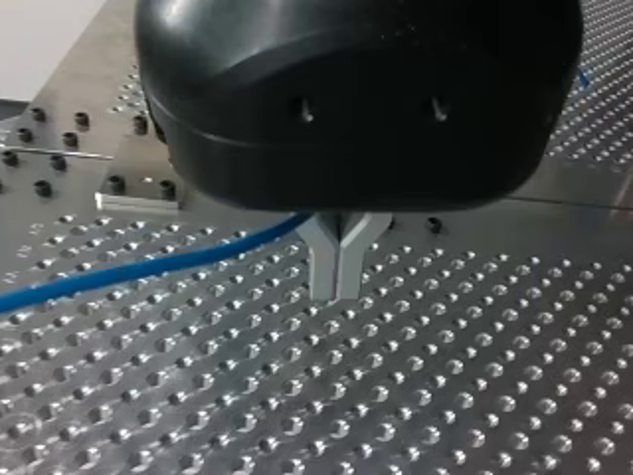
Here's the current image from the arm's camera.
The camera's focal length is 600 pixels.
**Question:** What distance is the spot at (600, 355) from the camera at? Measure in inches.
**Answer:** 12

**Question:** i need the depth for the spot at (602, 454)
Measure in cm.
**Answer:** 27

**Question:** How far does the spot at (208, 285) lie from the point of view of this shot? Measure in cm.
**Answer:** 31

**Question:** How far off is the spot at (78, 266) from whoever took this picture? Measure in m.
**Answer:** 0.31

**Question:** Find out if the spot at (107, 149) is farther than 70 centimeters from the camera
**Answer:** no

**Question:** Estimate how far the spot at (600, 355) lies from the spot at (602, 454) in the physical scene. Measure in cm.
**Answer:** 6

